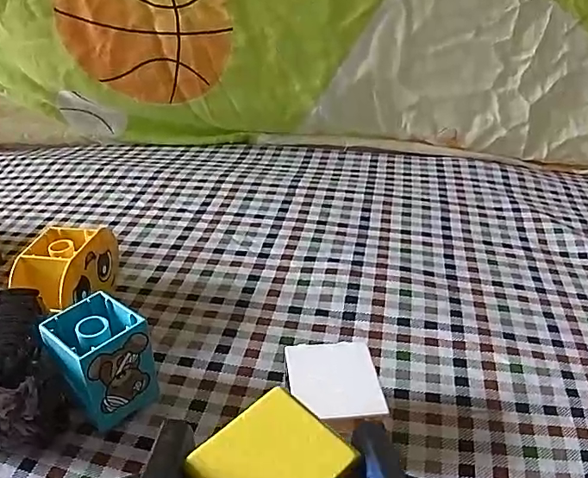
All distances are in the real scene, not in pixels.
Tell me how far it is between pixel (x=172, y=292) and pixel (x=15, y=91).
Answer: 31.6 cm
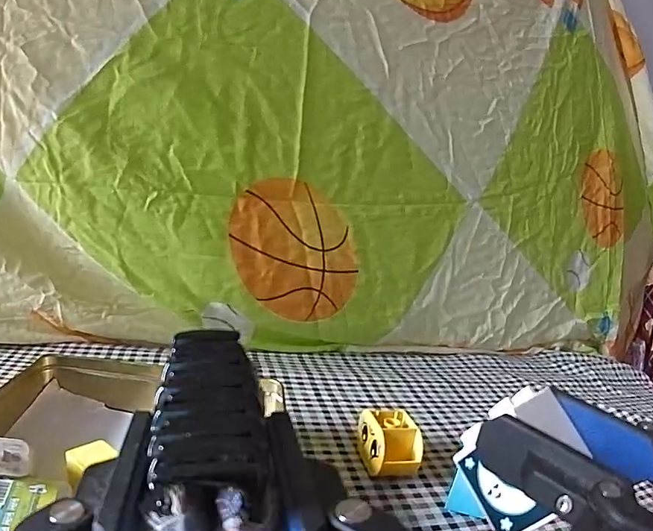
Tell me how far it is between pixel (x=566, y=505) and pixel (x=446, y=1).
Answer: 61.7 cm
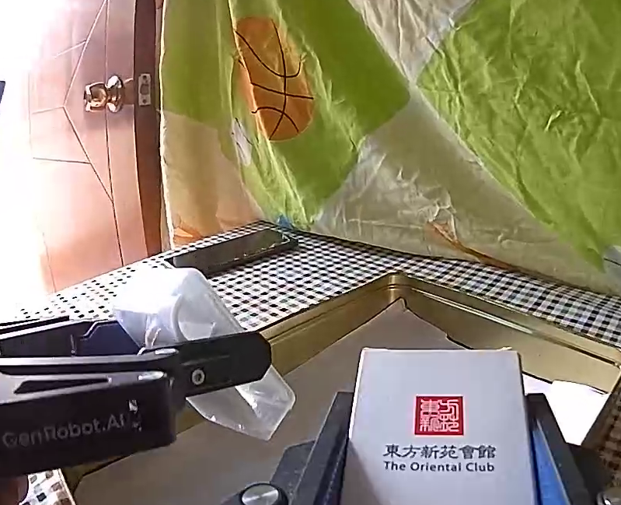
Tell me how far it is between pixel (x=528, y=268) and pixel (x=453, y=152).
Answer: 14.9 cm
